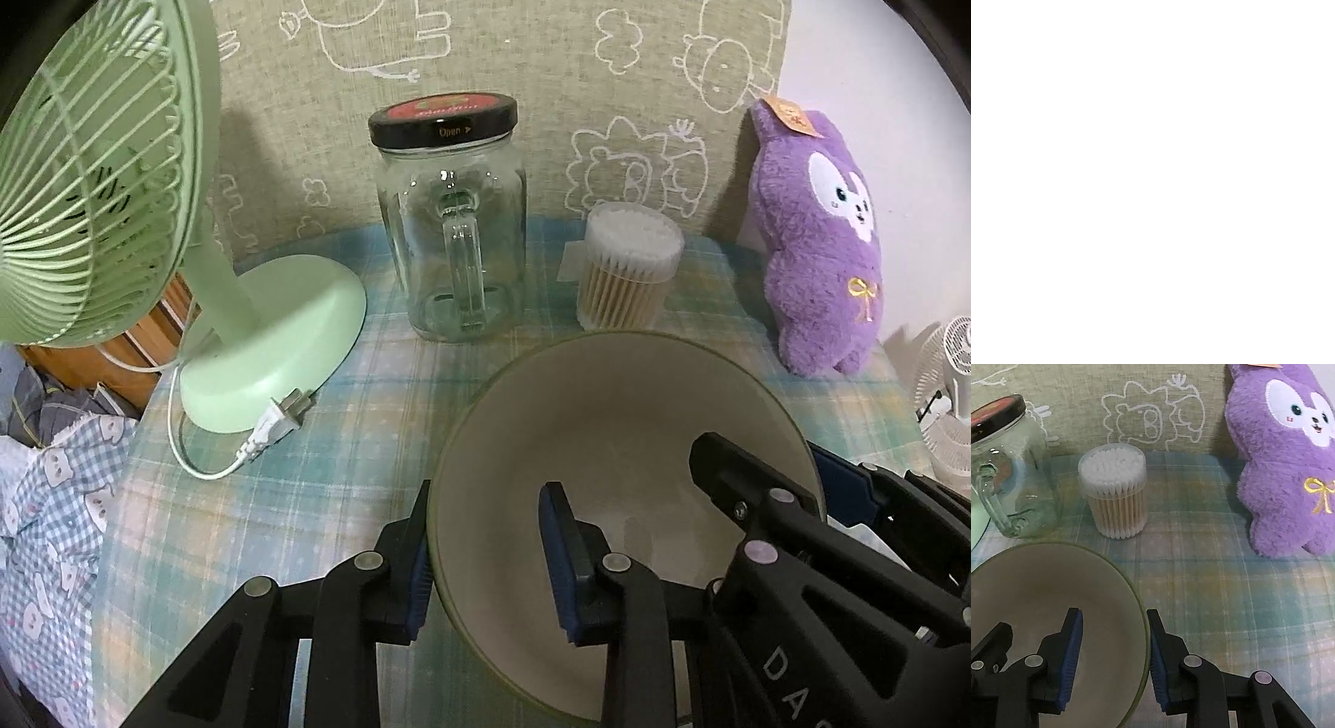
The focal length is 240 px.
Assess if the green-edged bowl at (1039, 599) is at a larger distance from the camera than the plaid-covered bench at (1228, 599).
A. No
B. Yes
A. No

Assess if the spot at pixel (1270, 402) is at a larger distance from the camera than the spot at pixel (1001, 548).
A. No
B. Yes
A. No

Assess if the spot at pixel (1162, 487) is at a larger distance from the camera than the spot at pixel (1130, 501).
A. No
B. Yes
B. Yes

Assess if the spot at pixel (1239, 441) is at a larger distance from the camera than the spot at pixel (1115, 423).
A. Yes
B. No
B. No

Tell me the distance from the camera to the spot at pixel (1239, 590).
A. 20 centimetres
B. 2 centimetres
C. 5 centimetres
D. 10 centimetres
A. 20 centimetres

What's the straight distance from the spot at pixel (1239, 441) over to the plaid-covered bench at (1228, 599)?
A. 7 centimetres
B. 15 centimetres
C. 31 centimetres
B. 15 centimetres

